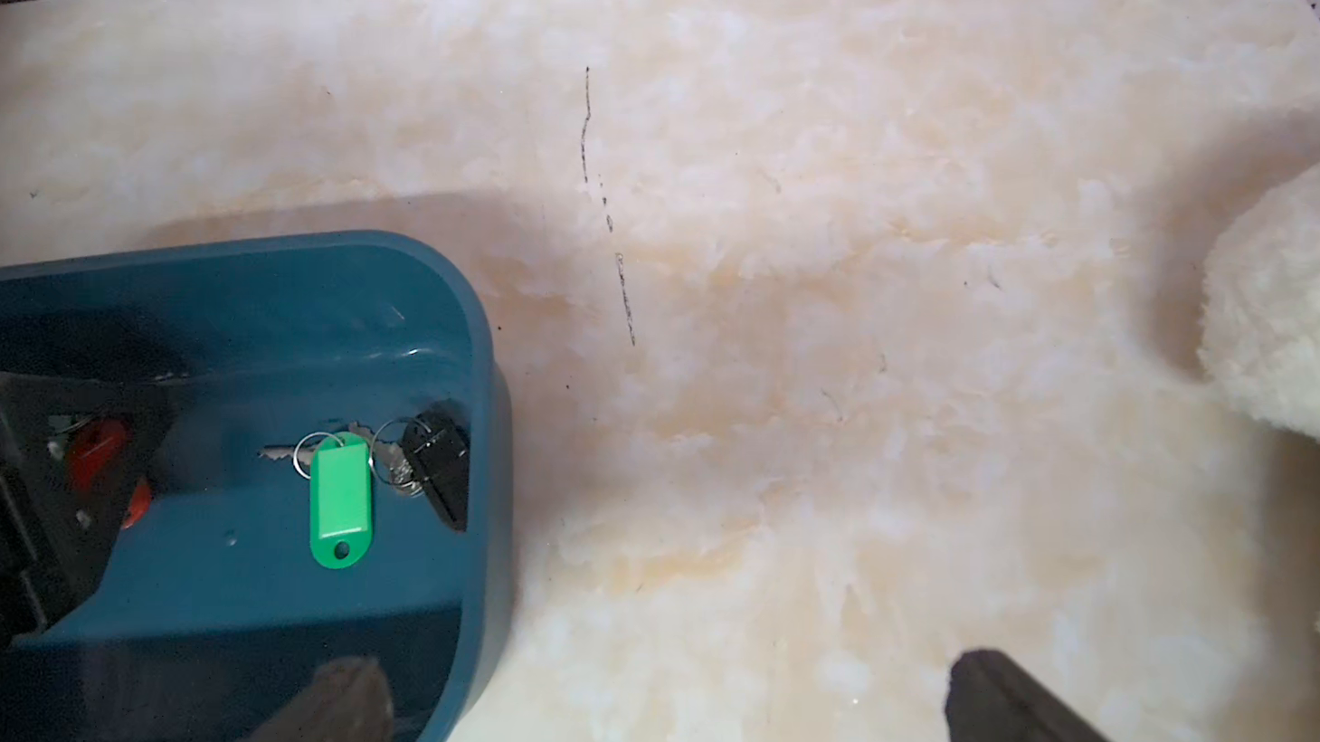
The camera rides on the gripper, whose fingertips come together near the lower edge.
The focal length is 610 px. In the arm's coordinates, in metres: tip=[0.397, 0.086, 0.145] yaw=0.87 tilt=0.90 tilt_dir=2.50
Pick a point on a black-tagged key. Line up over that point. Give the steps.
Black-tagged key: pixel (439, 450)
Where the gripper would land: (688, 680)
Error right in the image ≈ -0.098 m
Error up in the image ≈ 0.076 m
Image right, in the arm's axes = (cos(yaw), sin(yaw)) = (cos(0.87), sin(0.87)) = (0.645, 0.764)
Image up, in the arm's axes = (-sin(yaw), cos(yaw)) = (-0.764, 0.645)
Move = error right × image right + error up × image up = -0.098 × (0.645, 0.764) + 0.076 × (-0.764, 0.645) = (-0.121, -0.026) m
Goal = tip + move = (0.397, 0.086) + (-0.121, -0.026) = (0.276, 0.060) m
Distance to move = √((-0.121)² + (-0.026)²) = 0.124 m
Already lined up (within 0.02 m)? 0.124 ≥ 0.02, so no
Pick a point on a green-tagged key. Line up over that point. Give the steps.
Green-tagged key: pixel (341, 496)
Where the gripper would land: (688, 680)
Error right in the image ≈ -0.134 m
Error up in the image ≈ 0.058 m
Image right, in the arm's axes = (cos(yaw), sin(yaw)) = (cos(0.87), sin(0.87)) = (0.645, 0.764)
Image up, in the arm's axes = (-sin(yaw), cos(yaw)) = (-0.764, 0.645)
Move = error right × image right + error up × image up = -0.134 × (0.645, 0.764) + 0.058 × (-0.764, 0.645) = (-0.131, -0.065) m
Goal = tip + move = (0.397, 0.086) + (-0.131, -0.065) = (0.266, 0.021) m
Distance to move = √((-0.131)² + (-0.065)²) = 0.146 m
Already lined up (within 0.02 m)? 0.146 ≥ 0.02, so no
